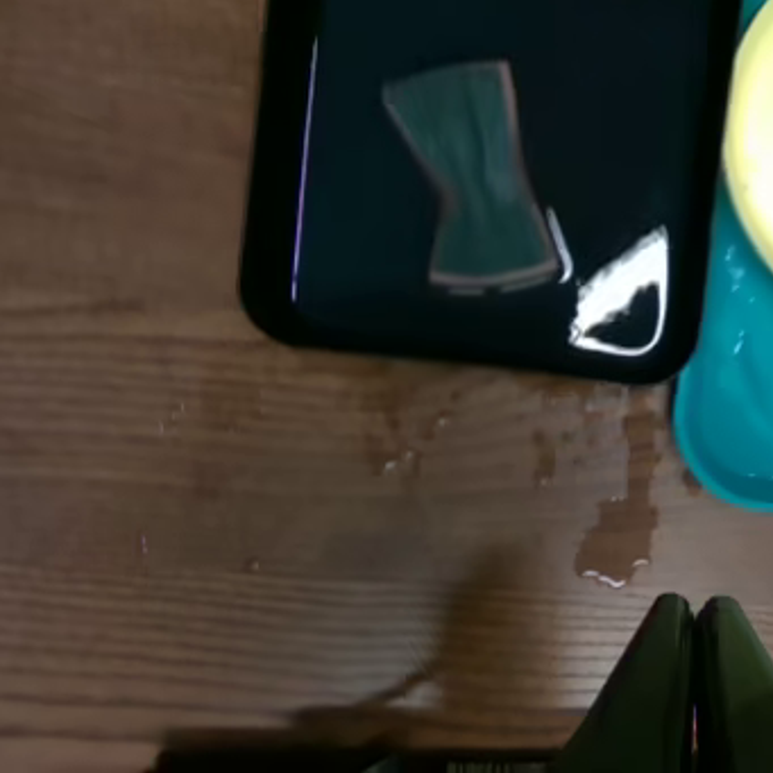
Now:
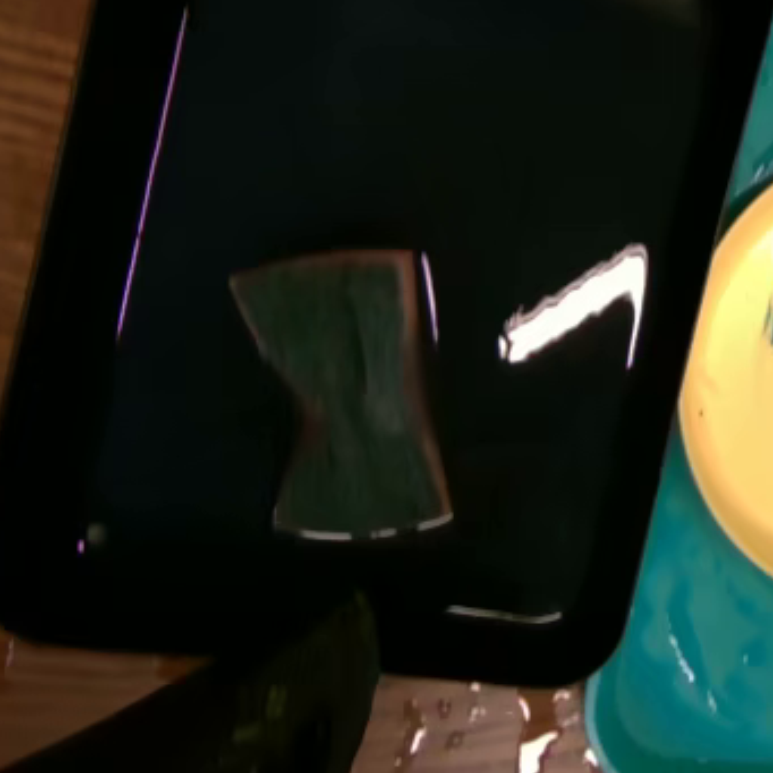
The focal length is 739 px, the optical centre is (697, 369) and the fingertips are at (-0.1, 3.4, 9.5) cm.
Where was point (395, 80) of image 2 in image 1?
out of view
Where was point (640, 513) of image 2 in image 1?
[704, 253]
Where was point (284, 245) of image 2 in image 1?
[418, 62]
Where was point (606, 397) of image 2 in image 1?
[667, 174]
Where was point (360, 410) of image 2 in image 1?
[484, 183]
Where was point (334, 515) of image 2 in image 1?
[472, 264]
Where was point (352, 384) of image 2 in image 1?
[476, 164]
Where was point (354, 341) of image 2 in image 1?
[475, 130]
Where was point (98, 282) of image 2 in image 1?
[292, 104]
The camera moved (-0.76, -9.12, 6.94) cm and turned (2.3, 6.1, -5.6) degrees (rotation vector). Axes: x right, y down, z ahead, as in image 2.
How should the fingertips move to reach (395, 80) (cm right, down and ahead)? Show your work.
Same point in image 1: out of view, so can't triangulate
Estimated depth ≈ 25.1 cm
Right of the camera = (x - centre x) * depth / focal length = (395 - 697) * 25.1 / 739 = -10.3 cm
Down from the camera = (y - centre y) * depth / focal length = (80 - 369) * 25.1 / 739 = -9.8 cm
From the fingertips = (right, down, depth) - fingertips = (-10.3, -9.8, 25.1) - (-0.1, 3.4, 9.5) = (-10.2, -13.2, 15.6) cm
Between the fingers? no
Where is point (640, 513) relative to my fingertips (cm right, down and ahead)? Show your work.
Same point in image 1: (704, 253)
Lens distortion: small
Corrected for the turn = (704, 253) rotated by (-2.3, -6.1, 5.6) degrees = (635, 280)
Parallax in y = 280 - 513 = -233 px
Pixels from centre = 280 - 369 = -89 px
Depth = (focal length * move down - pixels from centre * move ahead) / parallax = (739 * (-9.12) - (-89) * 6.94) / (-233) = (-6739.68 - (-617.66)) / (-233) = -6122.02 / (-233) = 26.3 cm
Right of the camera = (x - centre x) * depth / focal length = (640 - 697) * 26.3 / 739 = -2.0 cm
Down from the camera = (y - centre y) * depth / focal length = (513 - 369) * 26.3 / 739 = 5.1 cm
From the fingertips = (right, down, depth) - fingertips = (-2.0, 5.1, 26.3) - (-0.1, 3.4, 9.5) = (-1.9, 1.7, 16.8) cm
Between the fingers? no
